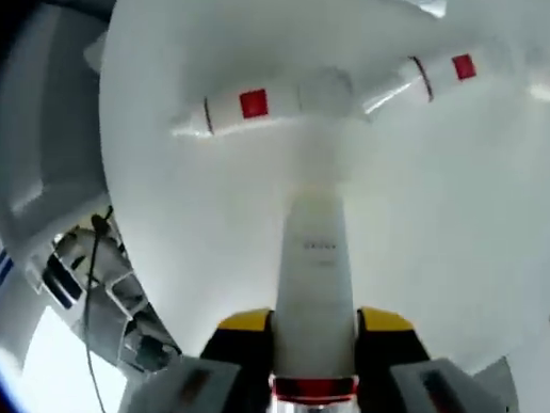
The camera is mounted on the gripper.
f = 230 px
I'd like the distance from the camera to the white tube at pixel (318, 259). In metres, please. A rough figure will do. 0.11 metres
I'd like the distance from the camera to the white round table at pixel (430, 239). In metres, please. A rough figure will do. 0.16 metres
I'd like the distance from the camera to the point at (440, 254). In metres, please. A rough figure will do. 0.17 metres
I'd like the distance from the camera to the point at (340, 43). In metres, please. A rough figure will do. 0.11 metres
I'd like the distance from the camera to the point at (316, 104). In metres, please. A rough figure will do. 0.11 metres
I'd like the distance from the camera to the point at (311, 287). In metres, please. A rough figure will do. 0.10 metres
